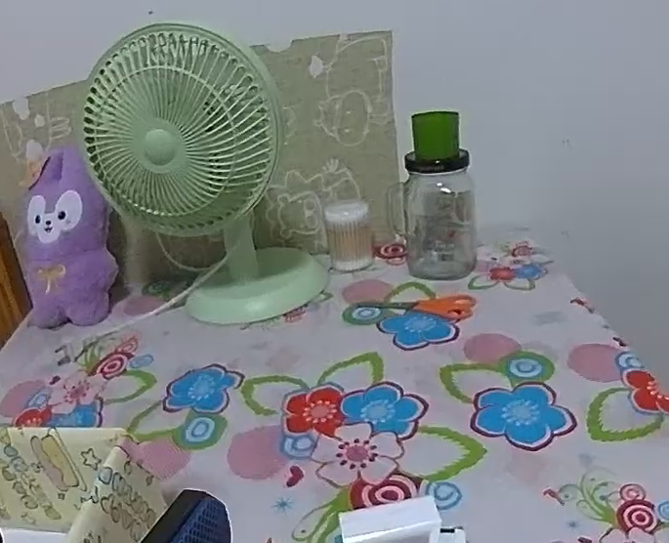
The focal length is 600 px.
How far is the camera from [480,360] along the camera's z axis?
0.517 m

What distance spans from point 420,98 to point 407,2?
4.97 inches

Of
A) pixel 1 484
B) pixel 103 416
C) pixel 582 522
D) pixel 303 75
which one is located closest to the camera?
pixel 582 522

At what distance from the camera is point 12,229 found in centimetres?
78.5

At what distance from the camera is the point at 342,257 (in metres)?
0.746

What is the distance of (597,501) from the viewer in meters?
0.340

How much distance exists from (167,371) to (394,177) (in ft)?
1.262

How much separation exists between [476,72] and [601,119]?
7.47 inches

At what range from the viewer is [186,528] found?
98 mm

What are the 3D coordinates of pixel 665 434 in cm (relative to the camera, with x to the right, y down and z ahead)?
(24.0, 11.9, 38.2)

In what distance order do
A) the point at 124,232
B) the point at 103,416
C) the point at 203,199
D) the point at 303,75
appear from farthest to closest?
the point at 124,232
the point at 303,75
the point at 203,199
the point at 103,416

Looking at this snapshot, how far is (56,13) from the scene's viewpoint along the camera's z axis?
2.232 ft

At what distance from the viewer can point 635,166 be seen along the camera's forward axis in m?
0.775

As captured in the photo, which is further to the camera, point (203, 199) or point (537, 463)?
point (203, 199)

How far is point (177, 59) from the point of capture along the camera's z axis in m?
0.519

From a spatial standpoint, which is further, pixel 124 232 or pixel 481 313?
pixel 124 232

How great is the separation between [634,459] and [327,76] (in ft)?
1.863

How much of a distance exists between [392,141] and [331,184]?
9.6cm

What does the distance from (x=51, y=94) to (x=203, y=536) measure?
2.528ft

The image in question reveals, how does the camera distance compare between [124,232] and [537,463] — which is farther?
[124,232]

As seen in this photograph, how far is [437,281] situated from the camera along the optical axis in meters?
0.678

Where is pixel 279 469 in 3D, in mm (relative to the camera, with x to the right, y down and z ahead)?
(-44, 143, 426)

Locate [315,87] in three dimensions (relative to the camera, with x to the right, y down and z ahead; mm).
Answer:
(-30, -230, 736)
